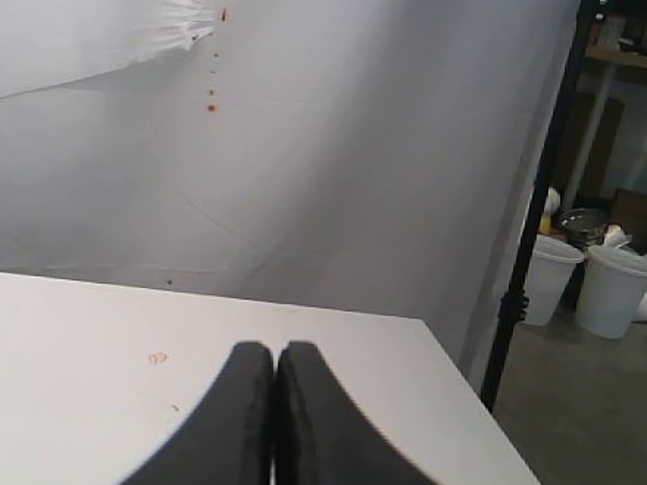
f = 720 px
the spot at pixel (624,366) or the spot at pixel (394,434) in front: The spot at pixel (394,434)
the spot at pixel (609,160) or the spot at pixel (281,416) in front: The spot at pixel (281,416)
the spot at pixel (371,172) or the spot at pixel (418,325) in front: The spot at pixel (418,325)
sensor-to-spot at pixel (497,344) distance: 44 inches
